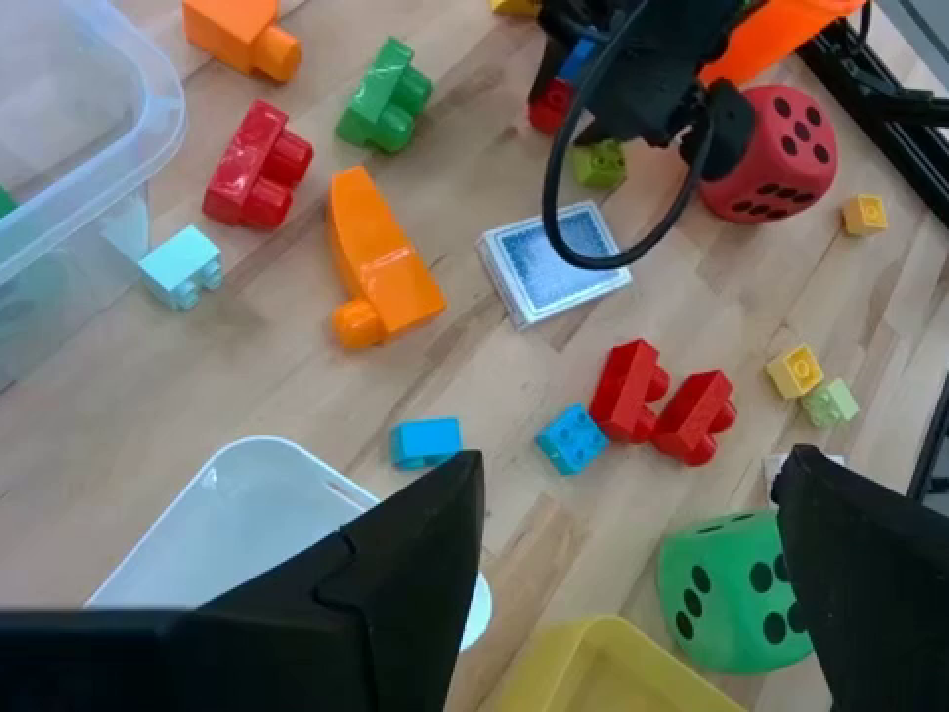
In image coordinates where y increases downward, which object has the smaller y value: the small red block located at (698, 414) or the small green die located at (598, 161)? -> The small green die.
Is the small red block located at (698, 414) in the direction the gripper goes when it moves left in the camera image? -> No.
